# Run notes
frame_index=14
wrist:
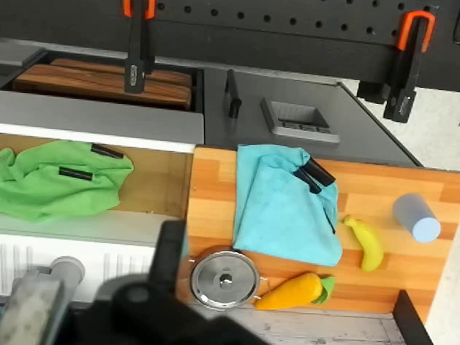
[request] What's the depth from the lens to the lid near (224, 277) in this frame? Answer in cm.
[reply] 78.9
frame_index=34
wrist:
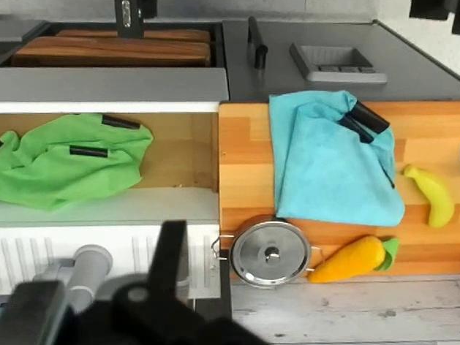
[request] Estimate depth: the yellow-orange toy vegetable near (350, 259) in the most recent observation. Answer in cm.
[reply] 68.8
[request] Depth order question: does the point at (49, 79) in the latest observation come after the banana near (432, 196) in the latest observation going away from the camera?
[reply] Yes.
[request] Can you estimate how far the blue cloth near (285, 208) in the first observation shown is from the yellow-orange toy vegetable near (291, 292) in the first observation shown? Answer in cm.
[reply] 14.8
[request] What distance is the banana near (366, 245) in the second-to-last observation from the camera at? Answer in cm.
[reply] 74.3
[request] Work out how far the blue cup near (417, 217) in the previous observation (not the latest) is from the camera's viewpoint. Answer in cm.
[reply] 69.1
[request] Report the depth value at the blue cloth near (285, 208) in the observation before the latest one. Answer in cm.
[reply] 73.4
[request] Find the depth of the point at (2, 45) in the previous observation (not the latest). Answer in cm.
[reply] 116.1
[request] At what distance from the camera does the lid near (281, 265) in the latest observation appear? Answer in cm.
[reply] 69.1
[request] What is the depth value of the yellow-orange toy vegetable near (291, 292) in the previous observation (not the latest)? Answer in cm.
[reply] 80.2
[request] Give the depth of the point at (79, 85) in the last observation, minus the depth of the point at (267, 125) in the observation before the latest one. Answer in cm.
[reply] -16.9
